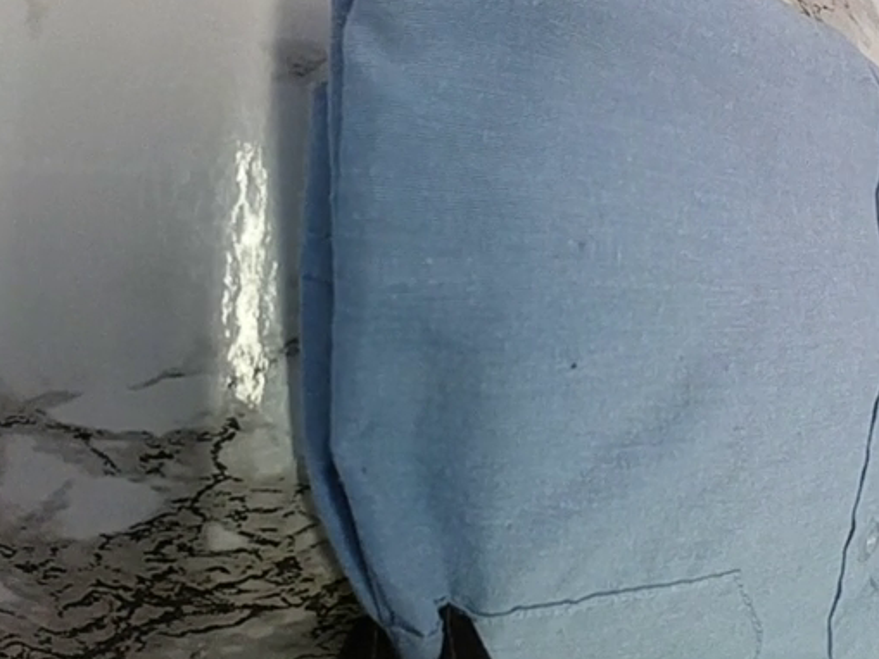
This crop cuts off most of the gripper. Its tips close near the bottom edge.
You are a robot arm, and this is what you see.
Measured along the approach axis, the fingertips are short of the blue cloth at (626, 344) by 3.5 centimeters.
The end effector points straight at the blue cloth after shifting 4.1 centimeters to the right and 4.1 centimeters up.
